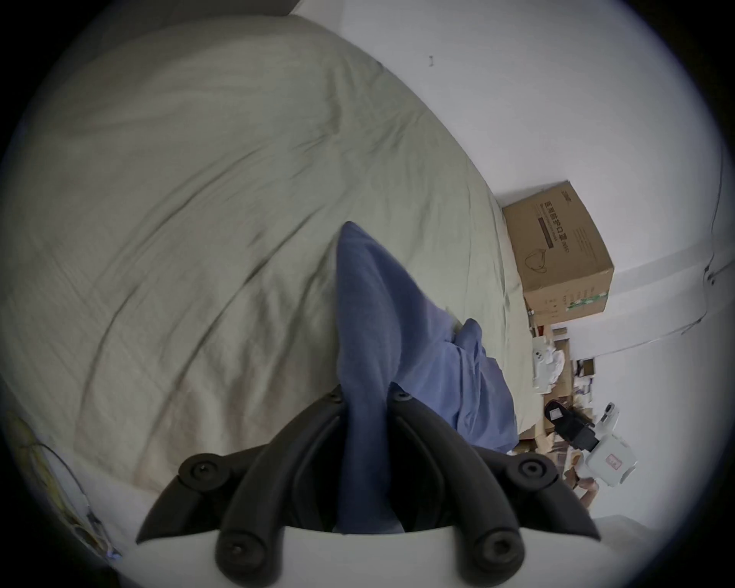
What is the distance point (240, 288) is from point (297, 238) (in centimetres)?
6.3

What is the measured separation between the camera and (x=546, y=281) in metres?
0.781

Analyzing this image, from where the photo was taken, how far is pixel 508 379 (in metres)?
0.449

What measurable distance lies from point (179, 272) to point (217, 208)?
0.179 ft

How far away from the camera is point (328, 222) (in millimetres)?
194

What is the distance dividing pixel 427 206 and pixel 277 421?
1.188ft

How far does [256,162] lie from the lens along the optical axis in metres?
0.153

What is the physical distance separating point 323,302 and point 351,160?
0.187m

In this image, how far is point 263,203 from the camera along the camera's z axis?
0.153 metres

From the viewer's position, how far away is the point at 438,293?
29.5 centimetres

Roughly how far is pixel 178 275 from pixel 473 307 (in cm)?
41.2

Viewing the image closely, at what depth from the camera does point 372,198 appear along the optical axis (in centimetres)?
24.6

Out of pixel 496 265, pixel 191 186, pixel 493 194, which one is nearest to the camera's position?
pixel 191 186

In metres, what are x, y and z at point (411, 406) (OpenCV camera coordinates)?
(0.019, 0.047, 0.083)

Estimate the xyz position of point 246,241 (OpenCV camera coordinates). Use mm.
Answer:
(-87, -38, 139)

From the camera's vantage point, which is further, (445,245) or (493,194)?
(493,194)

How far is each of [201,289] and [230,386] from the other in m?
0.064

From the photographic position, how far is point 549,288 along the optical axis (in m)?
0.769

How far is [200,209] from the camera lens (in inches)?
4.61

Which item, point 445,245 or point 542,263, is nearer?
point 445,245

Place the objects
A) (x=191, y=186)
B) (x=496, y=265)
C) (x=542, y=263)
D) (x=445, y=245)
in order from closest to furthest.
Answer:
(x=191, y=186) < (x=445, y=245) < (x=496, y=265) < (x=542, y=263)

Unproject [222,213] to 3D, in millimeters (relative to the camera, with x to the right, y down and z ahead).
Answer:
(-105, -59, 128)

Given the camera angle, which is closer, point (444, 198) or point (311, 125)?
point (311, 125)
